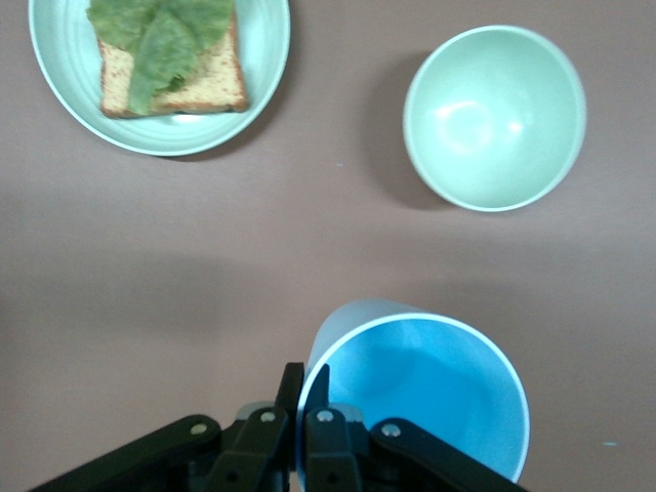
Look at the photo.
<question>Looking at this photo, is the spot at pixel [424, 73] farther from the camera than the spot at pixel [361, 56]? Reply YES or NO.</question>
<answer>NO</answer>
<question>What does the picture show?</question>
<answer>A black gripper holds the rim of a blue cup over a plain surface, near an empty mint-green bowl and a plate with bread and a green leaf.</answer>
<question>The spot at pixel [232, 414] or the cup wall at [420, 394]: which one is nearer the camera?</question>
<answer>the cup wall at [420, 394]</answer>
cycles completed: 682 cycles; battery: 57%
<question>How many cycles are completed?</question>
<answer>682 cycles</answer>
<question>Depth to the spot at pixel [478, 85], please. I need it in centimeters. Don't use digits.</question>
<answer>thirty-three centimetres</answer>
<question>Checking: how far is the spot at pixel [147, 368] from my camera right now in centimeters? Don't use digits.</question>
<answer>thirty-six centimetres</answer>
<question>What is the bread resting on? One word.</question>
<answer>Plate</answer>
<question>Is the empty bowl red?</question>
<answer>No, it's pale mint green.</answer>
